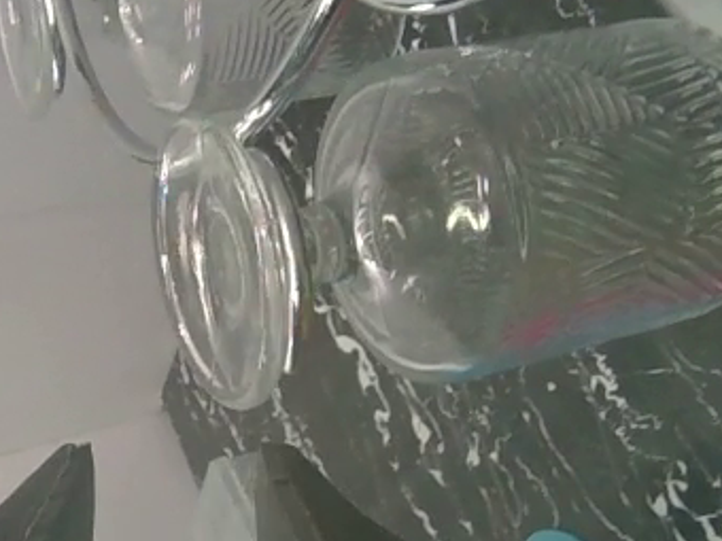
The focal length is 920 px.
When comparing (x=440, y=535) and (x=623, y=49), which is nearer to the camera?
(x=623, y=49)

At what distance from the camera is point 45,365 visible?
32.75 inches

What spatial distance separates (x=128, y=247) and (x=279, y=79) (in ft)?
1.99

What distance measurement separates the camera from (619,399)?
1.404ft

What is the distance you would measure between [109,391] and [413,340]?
803 millimetres

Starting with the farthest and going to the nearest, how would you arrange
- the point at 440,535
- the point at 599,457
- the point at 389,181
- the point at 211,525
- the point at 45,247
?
the point at 211,525
the point at 45,247
the point at 440,535
the point at 599,457
the point at 389,181

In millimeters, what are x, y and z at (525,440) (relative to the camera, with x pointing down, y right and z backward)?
(87, 81, -485)

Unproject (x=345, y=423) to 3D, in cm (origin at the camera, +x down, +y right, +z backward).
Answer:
(10.6, -1.2, -64.3)

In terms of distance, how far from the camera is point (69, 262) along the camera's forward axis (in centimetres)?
71.6

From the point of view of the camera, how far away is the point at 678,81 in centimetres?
19.2

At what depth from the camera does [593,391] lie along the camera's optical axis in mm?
440

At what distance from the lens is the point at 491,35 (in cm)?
45.5

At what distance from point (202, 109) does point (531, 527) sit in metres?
0.31

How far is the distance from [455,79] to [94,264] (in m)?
0.60

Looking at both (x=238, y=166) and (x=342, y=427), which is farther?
(x=342, y=427)

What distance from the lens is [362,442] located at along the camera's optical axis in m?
0.63

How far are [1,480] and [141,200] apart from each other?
41.9 centimetres

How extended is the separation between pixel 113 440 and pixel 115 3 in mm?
807

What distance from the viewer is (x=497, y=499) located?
0.51m

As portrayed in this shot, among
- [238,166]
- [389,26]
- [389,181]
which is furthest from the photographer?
[389,26]

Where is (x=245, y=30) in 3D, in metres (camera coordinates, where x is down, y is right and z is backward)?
(-0.068, -0.034, -0.268)

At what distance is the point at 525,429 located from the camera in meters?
0.48

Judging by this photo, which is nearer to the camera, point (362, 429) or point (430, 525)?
point (430, 525)
